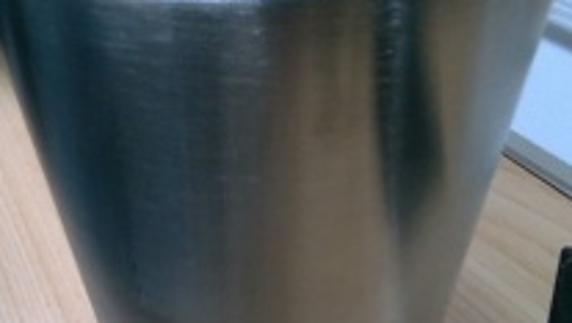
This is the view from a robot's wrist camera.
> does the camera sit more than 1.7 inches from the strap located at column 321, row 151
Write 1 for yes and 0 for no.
not found
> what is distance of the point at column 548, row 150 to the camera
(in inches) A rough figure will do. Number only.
11
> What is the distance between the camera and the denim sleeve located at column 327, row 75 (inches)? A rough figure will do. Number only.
not in the image
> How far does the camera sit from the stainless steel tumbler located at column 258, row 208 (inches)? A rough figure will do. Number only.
4
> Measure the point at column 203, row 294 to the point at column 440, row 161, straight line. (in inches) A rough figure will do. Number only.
2
